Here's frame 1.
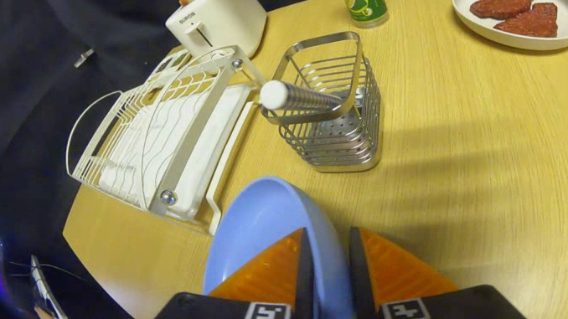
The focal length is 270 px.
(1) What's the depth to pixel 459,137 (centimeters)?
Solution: 20.1 centimetres
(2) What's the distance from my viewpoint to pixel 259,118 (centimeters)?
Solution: 36.2 centimetres
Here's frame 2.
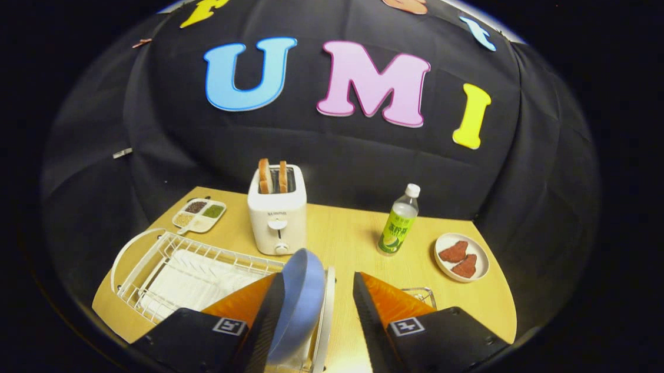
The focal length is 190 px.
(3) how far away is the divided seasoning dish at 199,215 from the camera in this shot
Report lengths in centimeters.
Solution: 45.9 centimetres
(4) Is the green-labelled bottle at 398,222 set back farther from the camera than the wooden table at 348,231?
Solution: no
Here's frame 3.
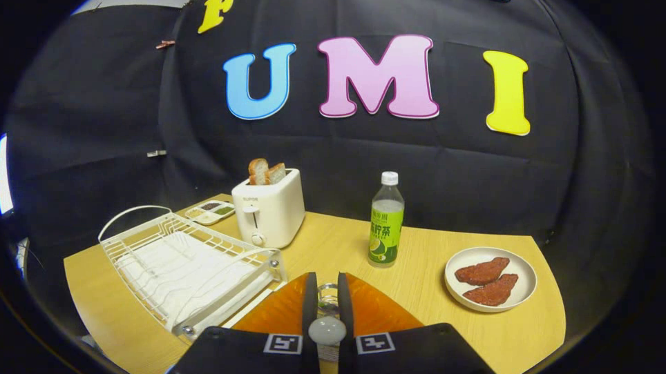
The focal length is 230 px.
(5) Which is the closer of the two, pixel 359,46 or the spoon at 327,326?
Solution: the spoon at 327,326
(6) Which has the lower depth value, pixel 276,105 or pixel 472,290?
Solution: pixel 472,290
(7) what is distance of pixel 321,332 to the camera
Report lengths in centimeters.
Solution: 7.1 centimetres
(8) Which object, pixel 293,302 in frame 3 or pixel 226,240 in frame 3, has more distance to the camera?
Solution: pixel 226,240 in frame 3
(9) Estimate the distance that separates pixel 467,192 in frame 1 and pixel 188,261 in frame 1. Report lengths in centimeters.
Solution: 29.8 centimetres
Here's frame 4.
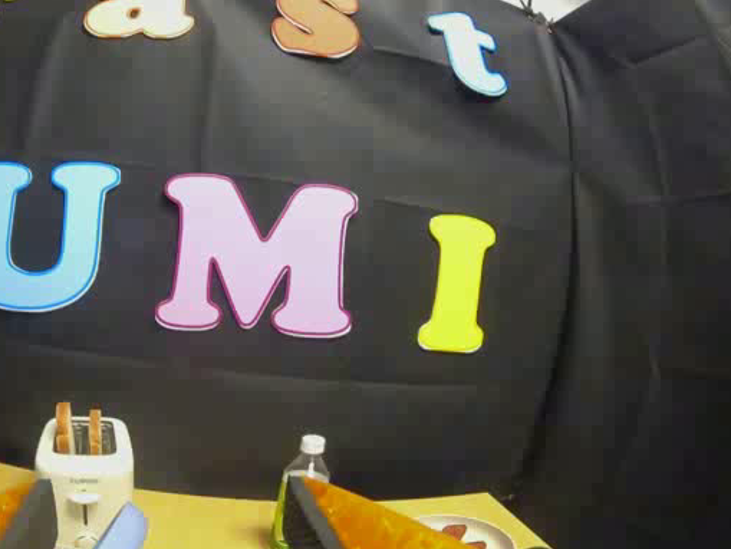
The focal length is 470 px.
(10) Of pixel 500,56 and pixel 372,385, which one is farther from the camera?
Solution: pixel 500,56
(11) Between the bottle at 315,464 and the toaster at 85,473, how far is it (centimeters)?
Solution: 27.2 centimetres
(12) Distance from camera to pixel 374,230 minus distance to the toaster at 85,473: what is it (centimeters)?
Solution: 46.3 centimetres
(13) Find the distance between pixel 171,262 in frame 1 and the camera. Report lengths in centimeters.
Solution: 30.7 centimetres
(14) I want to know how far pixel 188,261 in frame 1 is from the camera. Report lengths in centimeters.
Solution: 29.1 centimetres
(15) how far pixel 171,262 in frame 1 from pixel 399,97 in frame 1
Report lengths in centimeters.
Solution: 35.2 centimetres
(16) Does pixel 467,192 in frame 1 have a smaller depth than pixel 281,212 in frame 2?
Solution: yes
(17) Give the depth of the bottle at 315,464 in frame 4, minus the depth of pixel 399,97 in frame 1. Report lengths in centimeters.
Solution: 26.9 centimetres
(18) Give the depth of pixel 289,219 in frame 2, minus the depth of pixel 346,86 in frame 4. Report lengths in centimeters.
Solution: -51.6 centimetres
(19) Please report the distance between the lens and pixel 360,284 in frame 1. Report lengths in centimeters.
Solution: 9.2 centimetres
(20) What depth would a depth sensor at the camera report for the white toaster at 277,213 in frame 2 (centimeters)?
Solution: 33.9 centimetres
